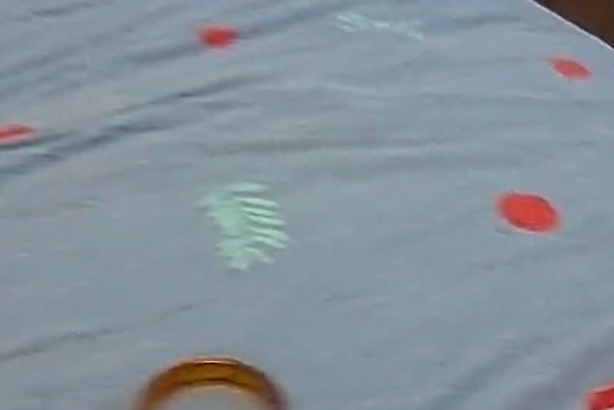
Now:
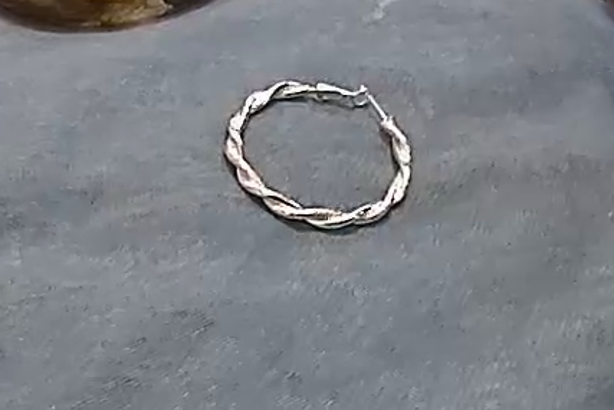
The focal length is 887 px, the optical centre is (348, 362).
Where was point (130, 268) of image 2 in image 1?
out of view
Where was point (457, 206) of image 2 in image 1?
out of view
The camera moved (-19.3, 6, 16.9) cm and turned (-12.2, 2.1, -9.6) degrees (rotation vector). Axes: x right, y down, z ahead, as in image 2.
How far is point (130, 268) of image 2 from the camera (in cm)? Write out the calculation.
Same point in image 1: out of view, so can't triangulate
Depth ≈ 16.1 cm
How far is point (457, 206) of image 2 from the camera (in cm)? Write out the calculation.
Same point in image 1: out of view, so can't triangulate
Depth ≈ 18.6 cm
